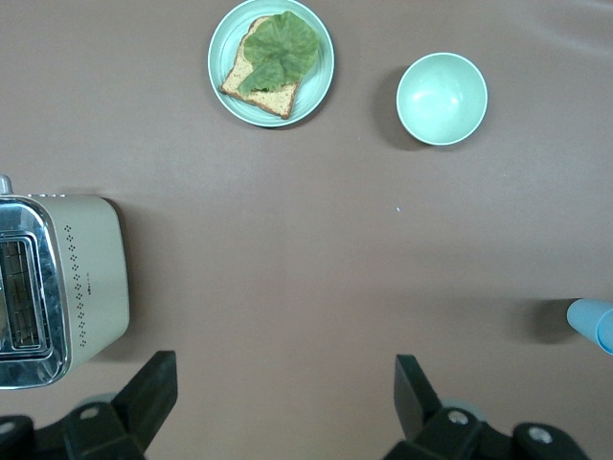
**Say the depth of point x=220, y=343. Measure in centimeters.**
65.2cm

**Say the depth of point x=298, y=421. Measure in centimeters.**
66.3cm

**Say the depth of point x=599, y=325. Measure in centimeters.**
54.3cm

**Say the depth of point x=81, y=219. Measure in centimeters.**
52.6cm

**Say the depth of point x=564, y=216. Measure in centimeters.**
61.3cm

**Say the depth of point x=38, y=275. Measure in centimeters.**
46.5cm

